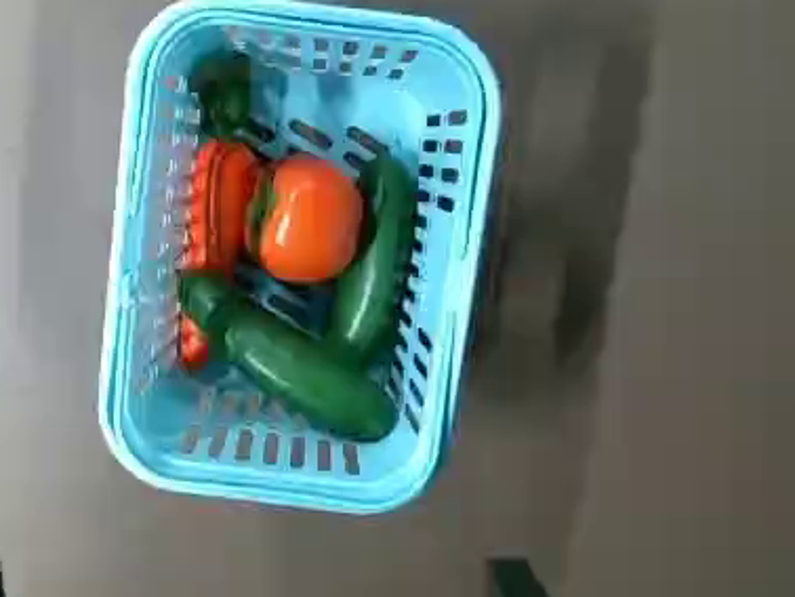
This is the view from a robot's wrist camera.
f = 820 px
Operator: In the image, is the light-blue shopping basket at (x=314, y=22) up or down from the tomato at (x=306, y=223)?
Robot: up
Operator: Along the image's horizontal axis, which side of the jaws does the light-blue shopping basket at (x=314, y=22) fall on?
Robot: right
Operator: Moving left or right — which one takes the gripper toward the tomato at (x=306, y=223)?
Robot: right
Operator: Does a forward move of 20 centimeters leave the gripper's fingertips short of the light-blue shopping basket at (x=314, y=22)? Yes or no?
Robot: Yes.
